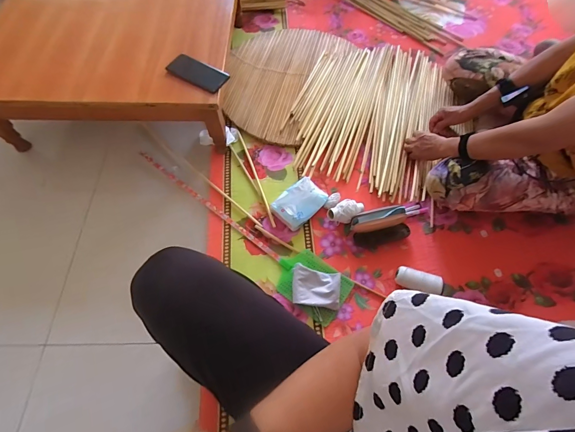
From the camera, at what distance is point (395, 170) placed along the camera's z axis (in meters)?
0.962

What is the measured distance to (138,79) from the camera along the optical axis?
0.828 meters

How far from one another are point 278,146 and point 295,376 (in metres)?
0.788

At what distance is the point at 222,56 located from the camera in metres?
0.860

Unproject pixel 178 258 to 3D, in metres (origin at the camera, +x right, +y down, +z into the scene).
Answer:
(-0.132, 0.051, 0.397)

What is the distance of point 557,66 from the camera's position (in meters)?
0.762

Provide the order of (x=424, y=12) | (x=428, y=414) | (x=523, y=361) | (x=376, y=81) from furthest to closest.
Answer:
1. (x=424, y=12)
2. (x=376, y=81)
3. (x=428, y=414)
4. (x=523, y=361)

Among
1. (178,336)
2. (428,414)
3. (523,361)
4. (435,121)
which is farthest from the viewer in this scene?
(435,121)

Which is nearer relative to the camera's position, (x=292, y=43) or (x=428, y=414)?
(x=428, y=414)

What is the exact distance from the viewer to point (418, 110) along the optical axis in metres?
1.076

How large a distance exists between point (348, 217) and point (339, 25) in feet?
2.837

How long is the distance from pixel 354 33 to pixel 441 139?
2.101 ft

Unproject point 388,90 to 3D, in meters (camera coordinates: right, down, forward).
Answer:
(0.361, -0.444, 1.109)

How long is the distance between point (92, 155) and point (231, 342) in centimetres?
97.6

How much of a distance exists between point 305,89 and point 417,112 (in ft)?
1.292

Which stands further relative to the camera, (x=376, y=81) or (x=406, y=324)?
(x=376, y=81)

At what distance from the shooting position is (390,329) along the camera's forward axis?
28.2 cm

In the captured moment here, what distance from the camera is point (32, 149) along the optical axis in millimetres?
1005

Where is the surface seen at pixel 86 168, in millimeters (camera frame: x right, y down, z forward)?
(-668, -160, 1087)

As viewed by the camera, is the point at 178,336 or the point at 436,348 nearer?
the point at 436,348

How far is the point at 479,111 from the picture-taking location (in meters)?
0.938

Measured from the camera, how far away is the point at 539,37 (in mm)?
1218

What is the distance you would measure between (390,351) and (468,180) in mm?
681
